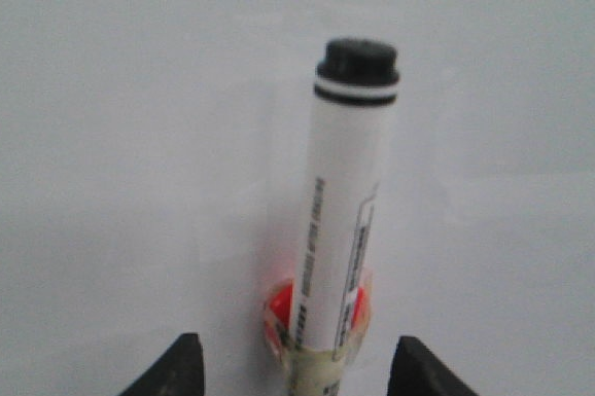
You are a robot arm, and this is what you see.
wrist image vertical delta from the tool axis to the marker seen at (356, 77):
Up: 6.5 centimetres.
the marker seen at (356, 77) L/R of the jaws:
Right.
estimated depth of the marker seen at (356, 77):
8.8 centimetres.
